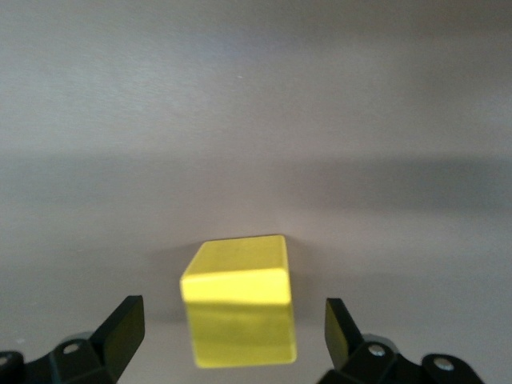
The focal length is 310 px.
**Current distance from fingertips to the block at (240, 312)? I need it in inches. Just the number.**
0.8

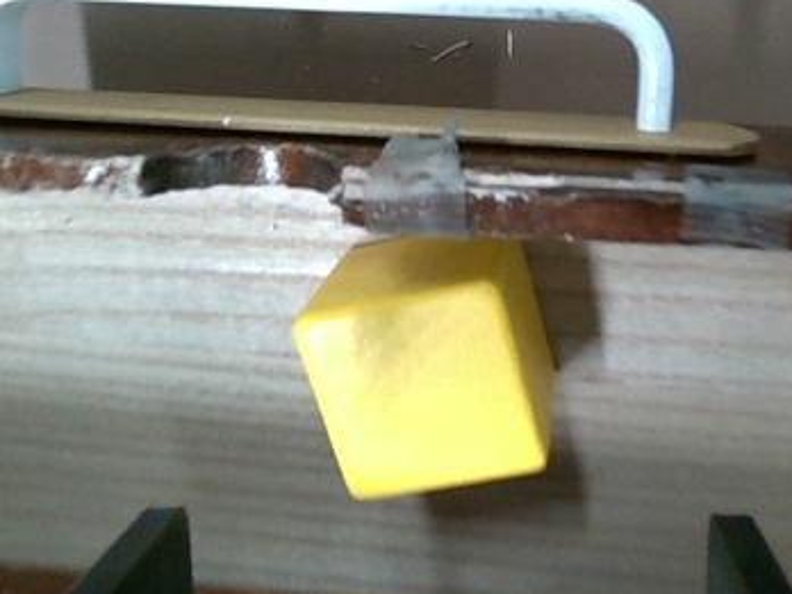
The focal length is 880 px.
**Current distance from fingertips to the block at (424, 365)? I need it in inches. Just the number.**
1.8

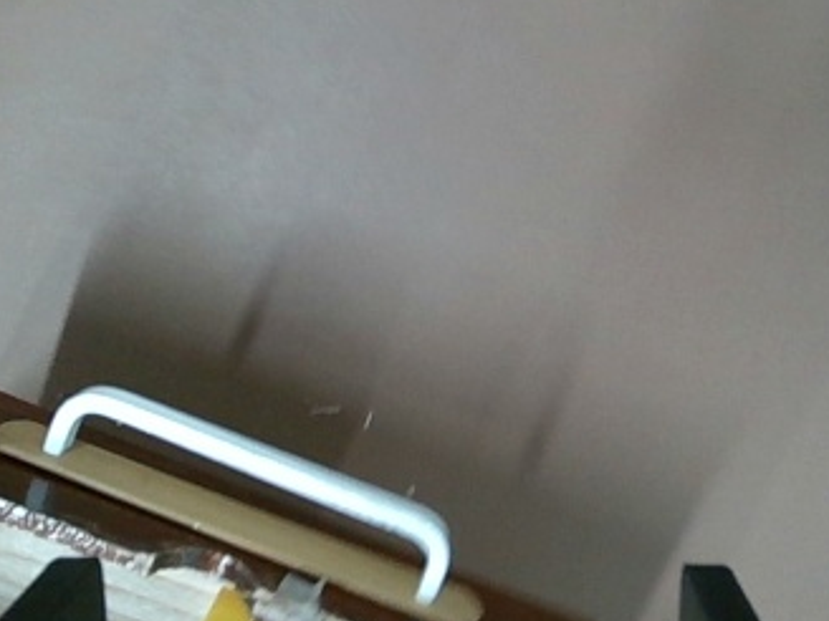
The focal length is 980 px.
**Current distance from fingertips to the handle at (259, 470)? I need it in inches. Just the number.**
9.3

